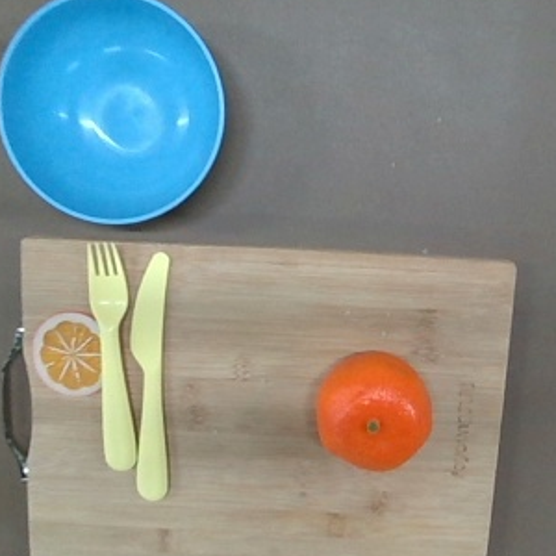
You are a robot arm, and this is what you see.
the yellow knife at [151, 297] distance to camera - 19 inches
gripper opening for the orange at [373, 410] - 3 inches
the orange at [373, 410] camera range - 17 inches
